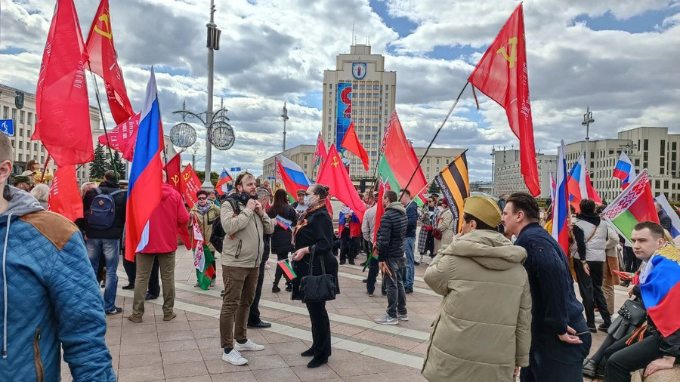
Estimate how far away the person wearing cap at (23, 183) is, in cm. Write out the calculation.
Edges: (12, 183), (31, 183)
True span ≈ 30.0 cm
Apparent span = 31 − 12 = 19 px
Focal length ≈ 460 px
Distance from the camera = focal length × true span / apparent span = 460 × 30.0 / 19 = 726.3 cm
